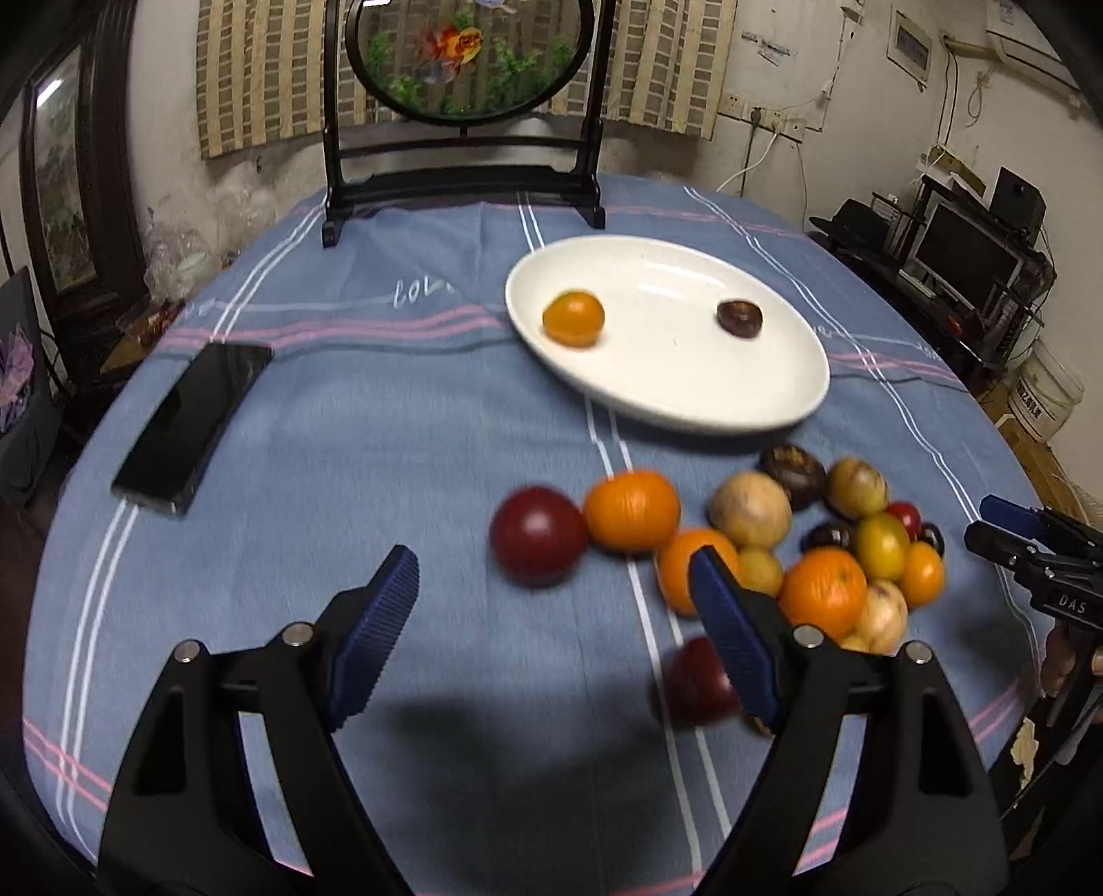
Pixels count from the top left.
width of the red plum? No need to be exact.
41 mm
Find the distance between the red plum and the camera. No need to be exact.
163 mm
